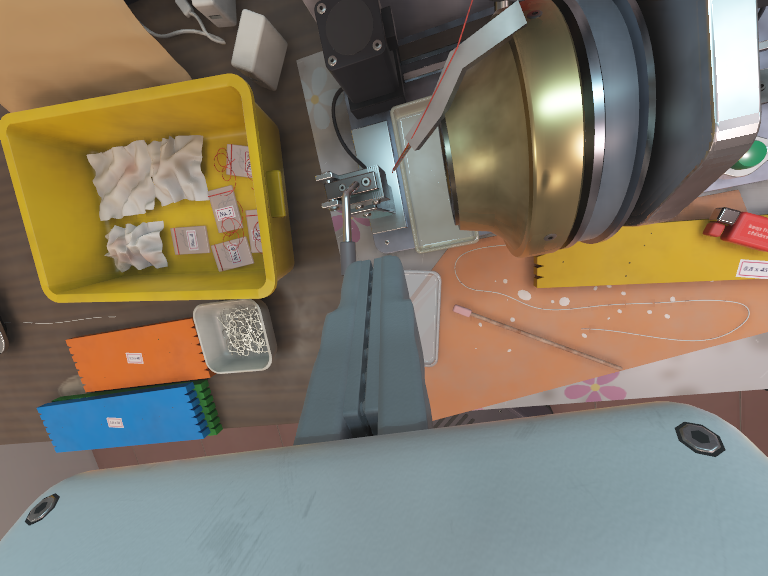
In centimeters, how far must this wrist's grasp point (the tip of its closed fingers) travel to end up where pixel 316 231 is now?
19.5

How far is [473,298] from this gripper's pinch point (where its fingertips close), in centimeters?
18.5

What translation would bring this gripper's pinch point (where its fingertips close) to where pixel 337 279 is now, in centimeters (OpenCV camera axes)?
(-4.7, 0.4, 18.4)

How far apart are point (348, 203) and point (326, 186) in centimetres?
2.4

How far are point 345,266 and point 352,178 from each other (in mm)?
51

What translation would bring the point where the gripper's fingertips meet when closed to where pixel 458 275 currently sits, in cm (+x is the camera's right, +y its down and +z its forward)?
(7.5, 0.1, 15.8)

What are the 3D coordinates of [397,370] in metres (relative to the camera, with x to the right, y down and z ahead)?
(0.003, 0.019, 0.072)

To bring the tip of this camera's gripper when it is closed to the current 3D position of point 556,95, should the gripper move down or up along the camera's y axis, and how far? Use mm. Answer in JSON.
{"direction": "up", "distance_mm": 52}

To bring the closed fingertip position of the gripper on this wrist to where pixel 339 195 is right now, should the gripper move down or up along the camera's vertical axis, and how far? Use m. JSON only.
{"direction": "up", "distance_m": 0.039}

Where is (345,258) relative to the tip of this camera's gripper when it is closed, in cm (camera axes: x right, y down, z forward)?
(-1.8, -0.2, 1.6)

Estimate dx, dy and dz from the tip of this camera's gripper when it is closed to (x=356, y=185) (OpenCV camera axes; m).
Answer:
(-0.013, -0.043, 0.023)

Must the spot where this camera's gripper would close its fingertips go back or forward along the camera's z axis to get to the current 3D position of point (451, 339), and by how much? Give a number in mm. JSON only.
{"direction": "forward", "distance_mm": 172}

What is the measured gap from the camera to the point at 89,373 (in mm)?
407

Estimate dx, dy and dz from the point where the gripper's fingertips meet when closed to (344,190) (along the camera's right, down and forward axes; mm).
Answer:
(-20, -41, 28)

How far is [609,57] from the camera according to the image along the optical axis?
104mm

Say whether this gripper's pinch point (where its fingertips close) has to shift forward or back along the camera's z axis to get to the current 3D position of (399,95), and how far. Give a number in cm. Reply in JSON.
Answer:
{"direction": "forward", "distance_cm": 11.0}

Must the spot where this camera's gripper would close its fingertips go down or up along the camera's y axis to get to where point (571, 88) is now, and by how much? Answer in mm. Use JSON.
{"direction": "up", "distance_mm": 53}

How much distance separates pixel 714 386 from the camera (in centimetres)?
28.2

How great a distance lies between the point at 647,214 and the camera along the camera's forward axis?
0.119 m
